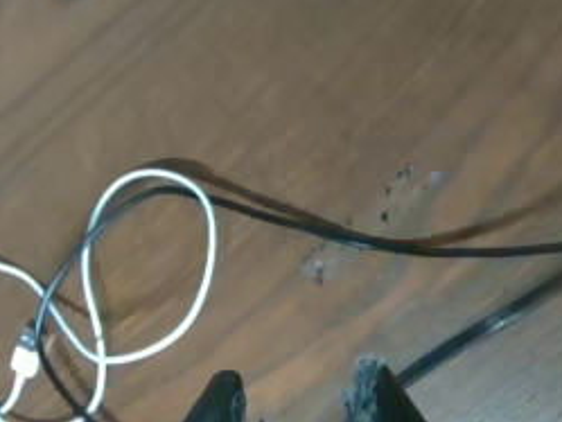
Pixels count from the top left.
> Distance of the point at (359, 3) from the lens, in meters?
0.359m
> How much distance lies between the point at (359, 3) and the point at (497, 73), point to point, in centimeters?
7.6cm
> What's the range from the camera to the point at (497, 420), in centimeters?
33.6cm
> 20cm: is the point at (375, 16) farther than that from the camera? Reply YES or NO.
YES
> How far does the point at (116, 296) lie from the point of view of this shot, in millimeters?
401mm
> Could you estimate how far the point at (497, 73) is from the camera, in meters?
0.337m
